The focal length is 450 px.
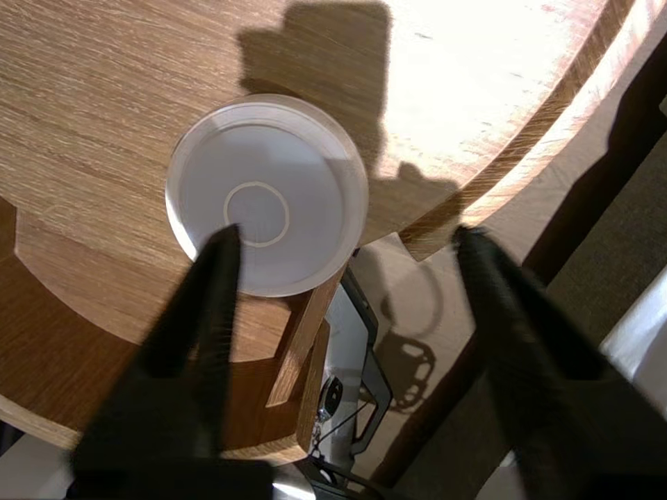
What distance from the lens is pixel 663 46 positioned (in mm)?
647

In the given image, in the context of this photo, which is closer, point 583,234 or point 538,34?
point 538,34

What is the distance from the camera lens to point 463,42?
0.192m

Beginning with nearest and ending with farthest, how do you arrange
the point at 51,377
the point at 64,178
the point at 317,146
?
the point at 317,146
the point at 64,178
the point at 51,377

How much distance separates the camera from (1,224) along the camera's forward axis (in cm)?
34.0

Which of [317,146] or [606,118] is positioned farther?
[606,118]

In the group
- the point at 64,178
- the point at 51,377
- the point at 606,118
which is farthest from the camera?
the point at 606,118

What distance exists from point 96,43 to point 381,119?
0.139 m

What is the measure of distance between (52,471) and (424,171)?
366 millimetres

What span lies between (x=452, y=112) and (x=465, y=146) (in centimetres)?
1.7

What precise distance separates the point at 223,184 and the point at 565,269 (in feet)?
2.303

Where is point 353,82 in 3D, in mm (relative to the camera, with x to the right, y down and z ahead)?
(8, -75, 201)

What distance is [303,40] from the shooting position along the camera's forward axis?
0.196m

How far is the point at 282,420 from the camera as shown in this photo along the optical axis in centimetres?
31.3

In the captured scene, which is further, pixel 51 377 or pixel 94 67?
pixel 51 377

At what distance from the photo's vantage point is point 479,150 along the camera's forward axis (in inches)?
8.21

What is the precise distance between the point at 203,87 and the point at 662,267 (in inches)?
22.11

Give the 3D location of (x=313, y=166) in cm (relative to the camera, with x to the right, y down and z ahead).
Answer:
(-0.8, -3.0, 16.1)

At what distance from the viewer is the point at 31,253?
1.208 feet

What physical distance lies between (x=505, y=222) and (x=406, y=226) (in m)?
0.574

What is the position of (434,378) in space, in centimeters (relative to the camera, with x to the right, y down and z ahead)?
(21.4, 27.6, 98.2)

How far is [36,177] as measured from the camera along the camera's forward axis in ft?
0.762

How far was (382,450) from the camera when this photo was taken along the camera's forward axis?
1.037 metres
